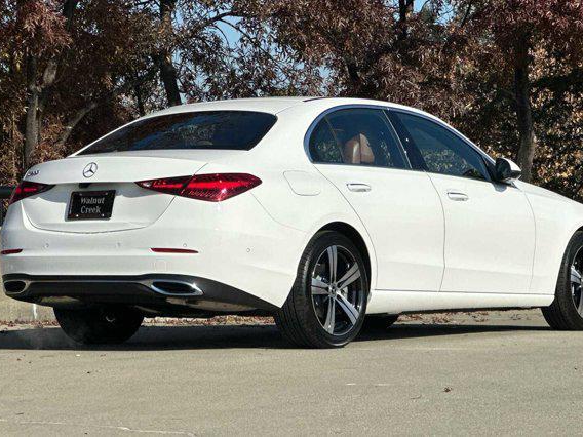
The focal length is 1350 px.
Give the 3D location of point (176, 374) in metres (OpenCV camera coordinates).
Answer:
(-0.61, 0.82, 7.08)

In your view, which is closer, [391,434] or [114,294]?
[391,434]

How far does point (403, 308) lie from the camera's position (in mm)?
8986

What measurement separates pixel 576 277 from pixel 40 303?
434 cm

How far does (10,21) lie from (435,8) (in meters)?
6.66

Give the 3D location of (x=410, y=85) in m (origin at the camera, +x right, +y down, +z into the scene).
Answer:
(1.43, -1.61, 16.30)

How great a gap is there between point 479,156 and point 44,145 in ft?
24.5

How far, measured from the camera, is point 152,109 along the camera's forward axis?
2055cm

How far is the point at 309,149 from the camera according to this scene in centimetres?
841

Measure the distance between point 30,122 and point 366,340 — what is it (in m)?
7.63

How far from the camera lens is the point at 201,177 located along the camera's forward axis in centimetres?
768

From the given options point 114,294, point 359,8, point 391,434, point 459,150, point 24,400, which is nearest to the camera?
point 391,434

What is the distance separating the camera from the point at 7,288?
8329 mm

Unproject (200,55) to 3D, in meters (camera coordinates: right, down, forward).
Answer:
(-1.15, -2.06, 17.10)

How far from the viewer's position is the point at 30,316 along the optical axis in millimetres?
11630

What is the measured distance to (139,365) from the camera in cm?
755

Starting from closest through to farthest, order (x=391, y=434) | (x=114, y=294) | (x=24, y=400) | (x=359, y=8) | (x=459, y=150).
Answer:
(x=391, y=434)
(x=24, y=400)
(x=114, y=294)
(x=459, y=150)
(x=359, y=8)

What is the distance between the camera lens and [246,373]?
7.12m

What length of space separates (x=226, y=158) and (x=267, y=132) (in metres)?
0.50

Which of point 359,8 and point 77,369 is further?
point 359,8

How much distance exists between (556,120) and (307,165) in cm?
2301

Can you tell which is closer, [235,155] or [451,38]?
[235,155]

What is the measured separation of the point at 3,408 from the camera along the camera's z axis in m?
6.11
